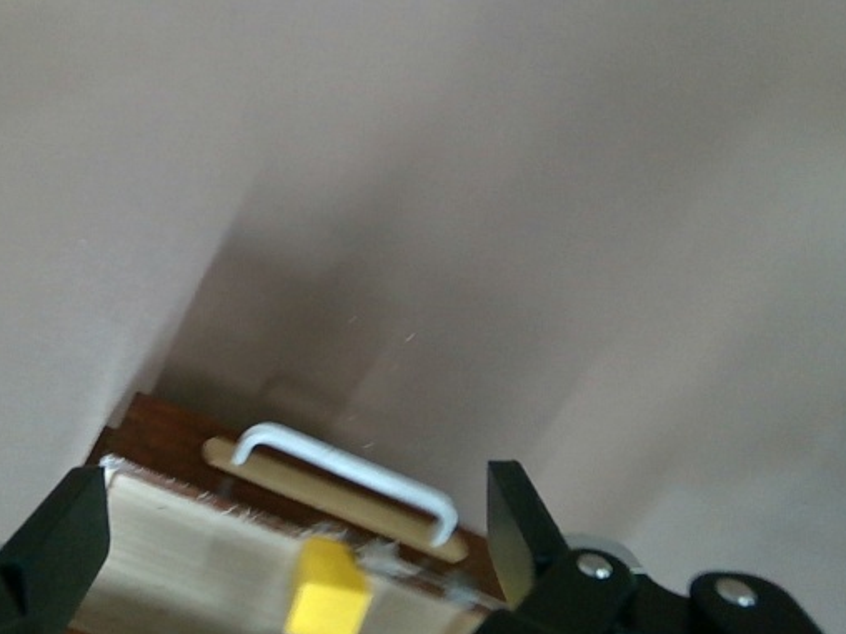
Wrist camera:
> Move the jaws to point at the block: how far each way?
A) 0.0 cm to the right, 22.3 cm up
B) 0.0 cm to the right, 22.3 cm down
B) 0.0 cm to the right, 22.3 cm down
> Robot hand: nearer to the drawer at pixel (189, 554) or to the handle?
A) the drawer
B) the handle
B) the handle
> The block: still ahead of the fingertips after they advance 60 cm in the direction they face?
A) Yes
B) No
B) No
